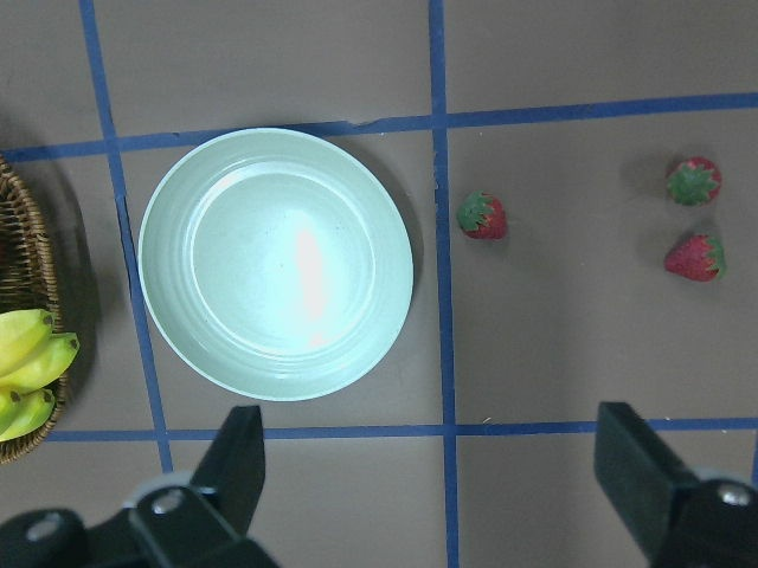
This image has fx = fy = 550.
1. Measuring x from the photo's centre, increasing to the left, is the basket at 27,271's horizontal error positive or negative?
positive
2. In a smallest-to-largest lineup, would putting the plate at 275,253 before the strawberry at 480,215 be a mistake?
yes
